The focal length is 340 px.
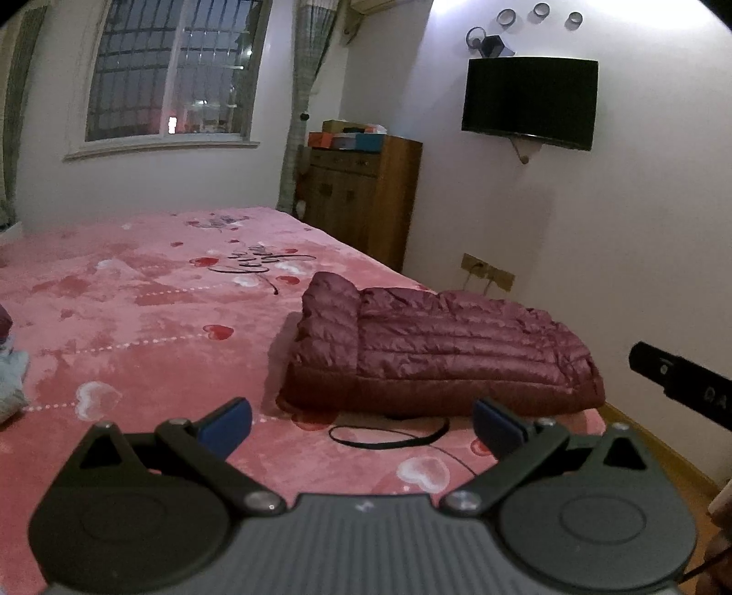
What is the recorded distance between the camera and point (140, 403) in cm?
37.1

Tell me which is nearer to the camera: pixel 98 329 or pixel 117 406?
pixel 117 406

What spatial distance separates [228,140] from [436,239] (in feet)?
5.785

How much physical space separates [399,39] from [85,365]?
2526 millimetres

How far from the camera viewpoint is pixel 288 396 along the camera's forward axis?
0.428 metres

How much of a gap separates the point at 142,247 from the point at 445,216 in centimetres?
151.2

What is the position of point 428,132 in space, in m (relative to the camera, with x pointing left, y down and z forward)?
(-0.372, -1.151, 1.743)

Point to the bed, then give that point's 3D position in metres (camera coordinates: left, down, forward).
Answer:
(137,321), at (0.429, -0.011, 0.536)

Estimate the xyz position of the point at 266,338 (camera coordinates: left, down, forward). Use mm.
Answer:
(169, 19, 561)

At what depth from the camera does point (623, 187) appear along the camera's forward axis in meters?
0.971

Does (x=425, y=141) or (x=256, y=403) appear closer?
(x=256, y=403)

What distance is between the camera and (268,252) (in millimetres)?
944

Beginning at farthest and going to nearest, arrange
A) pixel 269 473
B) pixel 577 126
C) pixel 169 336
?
pixel 577 126
pixel 169 336
pixel 269 473

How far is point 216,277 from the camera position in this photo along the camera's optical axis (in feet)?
2.424

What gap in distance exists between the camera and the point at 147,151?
1.880 m

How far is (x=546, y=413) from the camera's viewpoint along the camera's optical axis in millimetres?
446

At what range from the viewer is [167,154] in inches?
77.94

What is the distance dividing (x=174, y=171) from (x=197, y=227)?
4.707 ft
